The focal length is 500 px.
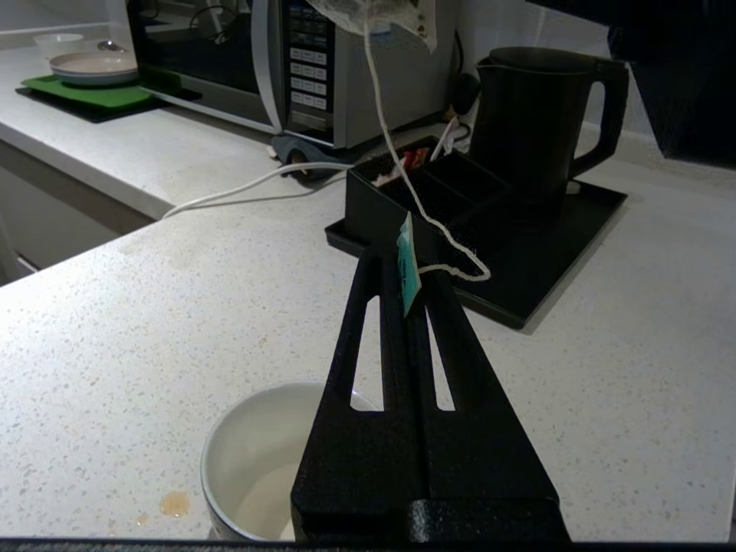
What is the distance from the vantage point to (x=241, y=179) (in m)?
0.69

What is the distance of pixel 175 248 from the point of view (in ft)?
1.78

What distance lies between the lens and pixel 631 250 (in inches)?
23.16

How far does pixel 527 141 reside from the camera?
57.5cm

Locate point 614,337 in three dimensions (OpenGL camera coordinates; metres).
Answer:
(0.225, -0.056, -0.459)

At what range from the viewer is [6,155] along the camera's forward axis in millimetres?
913

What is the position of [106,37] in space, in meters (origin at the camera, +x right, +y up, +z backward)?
(-0.758, 0.691, -1.404)

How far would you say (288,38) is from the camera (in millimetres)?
674

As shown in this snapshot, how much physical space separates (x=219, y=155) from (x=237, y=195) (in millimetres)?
147

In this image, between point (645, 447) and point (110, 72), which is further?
point (110, 72)

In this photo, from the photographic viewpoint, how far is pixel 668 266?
564 millimetres

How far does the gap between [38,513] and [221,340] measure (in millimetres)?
178

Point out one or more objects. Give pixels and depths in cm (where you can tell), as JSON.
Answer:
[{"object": "thin white string", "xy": [392, 151]}, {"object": "black kettle", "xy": [537, 115], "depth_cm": 55.7}, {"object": "pale tea bag", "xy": [368, 14]}, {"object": "black organizer box", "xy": [429, 192], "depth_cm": 53.6}, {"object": "black tray", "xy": [553, 261], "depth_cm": 54.4}, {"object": "cup", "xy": [254, 459], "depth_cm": 25.4}]

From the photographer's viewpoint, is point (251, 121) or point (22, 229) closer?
point (251, 121)

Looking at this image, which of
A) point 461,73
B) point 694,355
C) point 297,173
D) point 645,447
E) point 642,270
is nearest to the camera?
point 645,447

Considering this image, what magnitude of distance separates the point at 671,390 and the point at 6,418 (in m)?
0.51

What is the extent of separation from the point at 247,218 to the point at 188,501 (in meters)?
0.37
